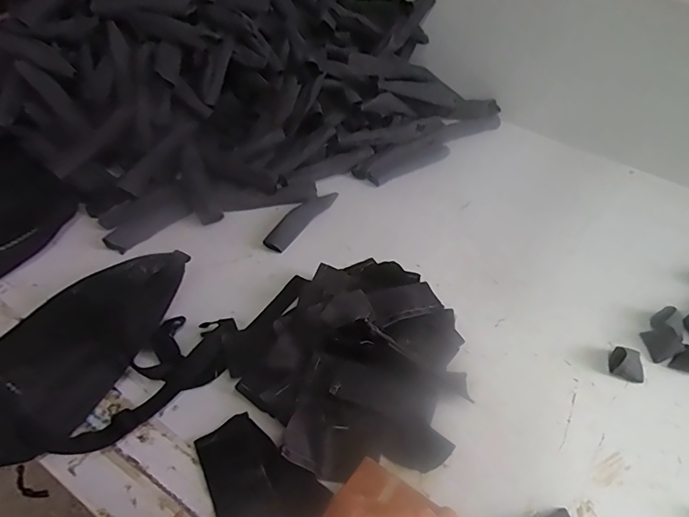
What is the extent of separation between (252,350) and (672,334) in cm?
49.6

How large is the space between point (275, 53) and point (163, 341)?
526 mm

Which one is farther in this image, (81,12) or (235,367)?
(81,12)

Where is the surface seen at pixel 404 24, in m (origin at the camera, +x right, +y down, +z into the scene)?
(0.115, -0.415, 0.865)

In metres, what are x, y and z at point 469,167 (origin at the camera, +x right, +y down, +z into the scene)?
(0.216, -0.151, 0.775)

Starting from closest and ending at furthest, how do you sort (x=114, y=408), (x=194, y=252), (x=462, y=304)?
(x=114, y=408) → (x=462, y=304) → (x=194, y=252)

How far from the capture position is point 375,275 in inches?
23.72

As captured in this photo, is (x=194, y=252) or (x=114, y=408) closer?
(x=114, y=408)

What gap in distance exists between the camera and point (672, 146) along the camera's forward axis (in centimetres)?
73.3

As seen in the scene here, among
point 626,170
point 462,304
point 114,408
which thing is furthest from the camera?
point 626,170

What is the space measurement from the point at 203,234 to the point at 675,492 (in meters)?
0.659

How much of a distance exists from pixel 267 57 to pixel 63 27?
0.968ft

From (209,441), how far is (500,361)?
33.6cm

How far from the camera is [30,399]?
45.5cm

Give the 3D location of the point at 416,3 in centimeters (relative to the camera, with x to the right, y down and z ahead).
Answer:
(13.3, -44.4, 85.1)

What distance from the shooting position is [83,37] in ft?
2.528

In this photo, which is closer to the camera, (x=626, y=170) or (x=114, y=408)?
(x=114, y=408)

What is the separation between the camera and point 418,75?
2.797ft

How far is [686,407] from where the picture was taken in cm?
45.5

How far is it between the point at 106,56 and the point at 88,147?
0.474ft

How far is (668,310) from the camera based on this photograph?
20.57 inches

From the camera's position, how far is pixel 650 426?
1.455 ft

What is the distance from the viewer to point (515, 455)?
0.434 metres
